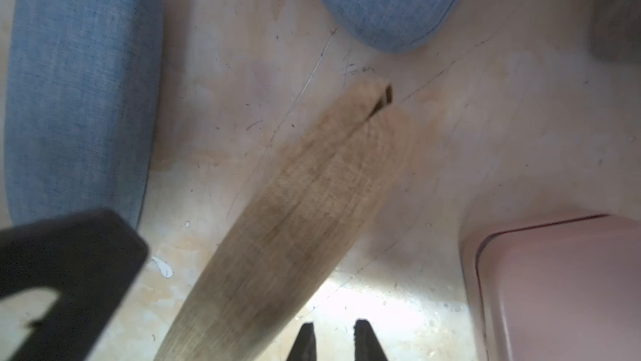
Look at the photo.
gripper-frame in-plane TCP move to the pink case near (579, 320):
Right: 0.100 m; up: 0.002 m
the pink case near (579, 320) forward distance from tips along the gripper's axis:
0.009 m
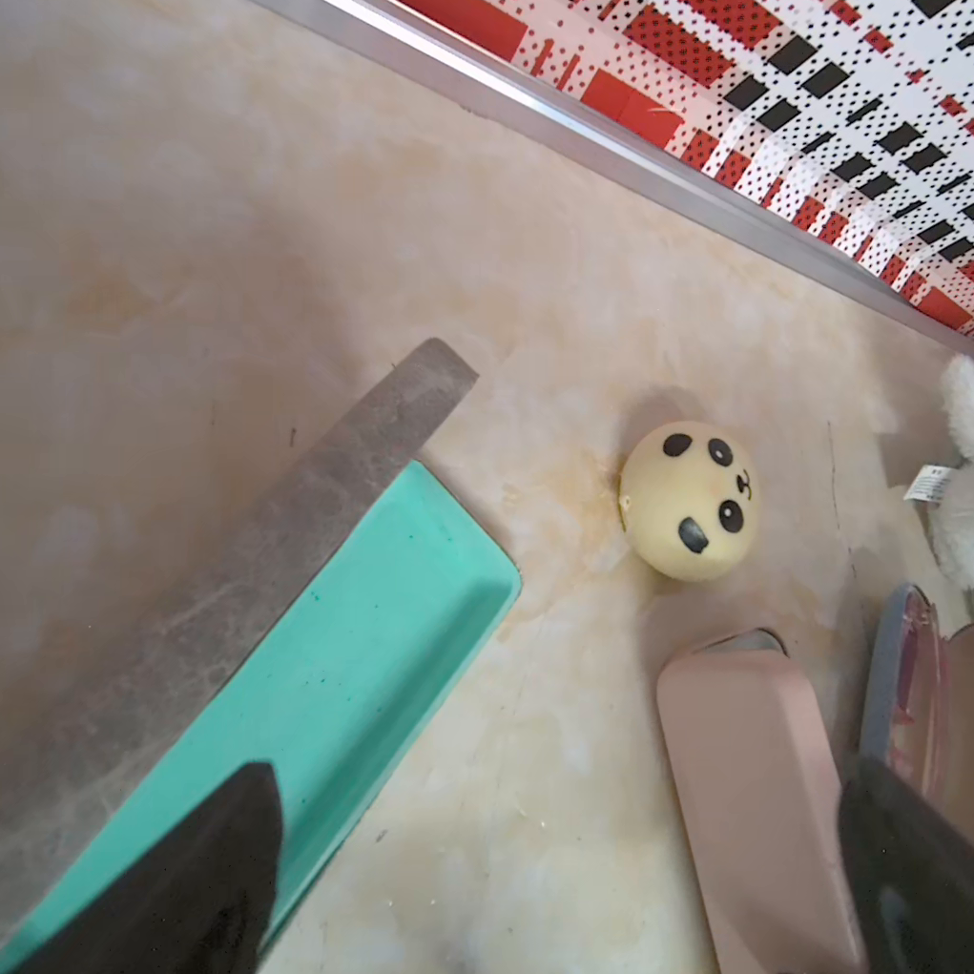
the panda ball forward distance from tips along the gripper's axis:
0.166 m
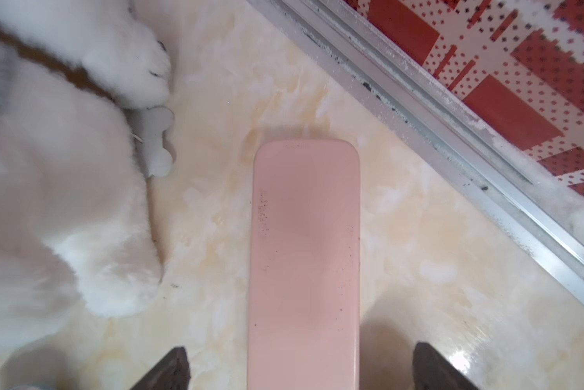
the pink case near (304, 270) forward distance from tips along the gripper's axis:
0.072 m
